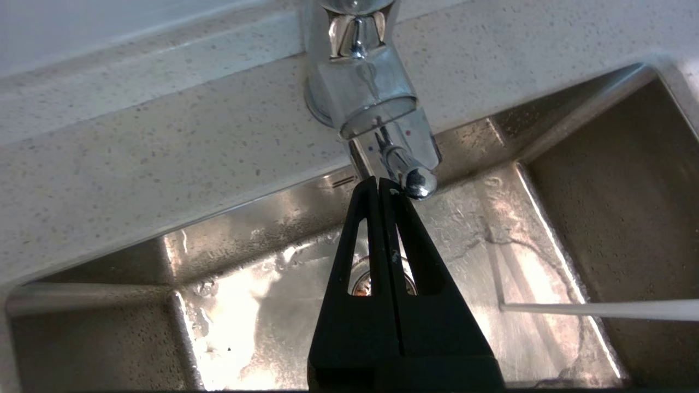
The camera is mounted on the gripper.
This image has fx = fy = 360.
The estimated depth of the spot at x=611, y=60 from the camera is 25 centimeters.
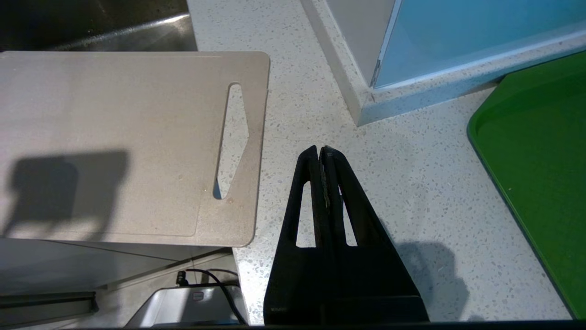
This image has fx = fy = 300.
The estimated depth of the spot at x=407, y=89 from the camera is 34 centimeters.
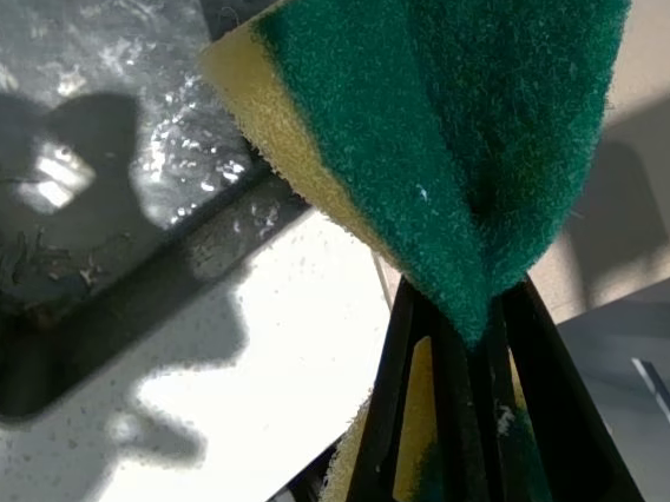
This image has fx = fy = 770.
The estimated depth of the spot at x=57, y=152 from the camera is 47 centimeters.
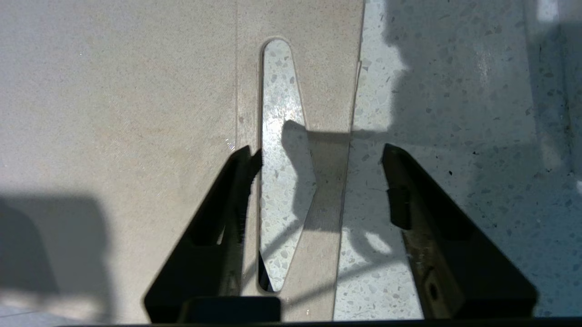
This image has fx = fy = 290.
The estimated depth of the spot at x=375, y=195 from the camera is 16 centimeters.
